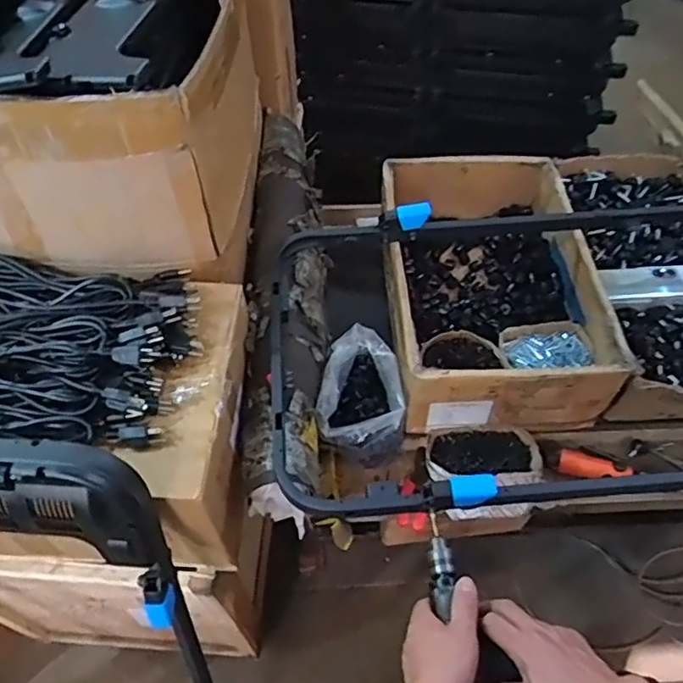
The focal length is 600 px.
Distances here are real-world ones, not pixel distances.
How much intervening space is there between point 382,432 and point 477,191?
0.597m

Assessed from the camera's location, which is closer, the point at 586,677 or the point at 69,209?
the point at 586,677

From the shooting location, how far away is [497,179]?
122.0cm

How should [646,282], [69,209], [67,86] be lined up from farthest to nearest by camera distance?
[646,282]
[69,209]
[67,86]

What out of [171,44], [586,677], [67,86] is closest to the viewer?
[586,677]

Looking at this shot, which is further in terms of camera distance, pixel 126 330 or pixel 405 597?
pixel 405 597

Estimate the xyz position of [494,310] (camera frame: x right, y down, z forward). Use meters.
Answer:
(0.293, -0.059, 1.153)

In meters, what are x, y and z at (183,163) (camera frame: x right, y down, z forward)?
(-0.204, -0.229, 0.778)

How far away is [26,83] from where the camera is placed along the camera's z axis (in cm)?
67.6

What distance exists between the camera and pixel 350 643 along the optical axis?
1430 mm

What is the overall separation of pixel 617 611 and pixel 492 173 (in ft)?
3.571

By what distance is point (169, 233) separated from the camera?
2.825 ft

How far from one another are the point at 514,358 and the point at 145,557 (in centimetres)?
65.9

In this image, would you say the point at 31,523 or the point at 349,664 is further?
the point at 349,664

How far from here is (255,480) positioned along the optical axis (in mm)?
797

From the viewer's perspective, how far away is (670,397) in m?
0.920

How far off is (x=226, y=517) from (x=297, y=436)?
145mm

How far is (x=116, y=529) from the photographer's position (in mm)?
640

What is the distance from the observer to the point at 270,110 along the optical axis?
129.9 cm

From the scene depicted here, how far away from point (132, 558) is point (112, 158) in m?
0.486

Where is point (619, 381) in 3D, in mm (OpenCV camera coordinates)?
(417, 60, 905)

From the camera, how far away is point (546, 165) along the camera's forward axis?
46.23 inches

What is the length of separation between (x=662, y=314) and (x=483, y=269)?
13.43 inches
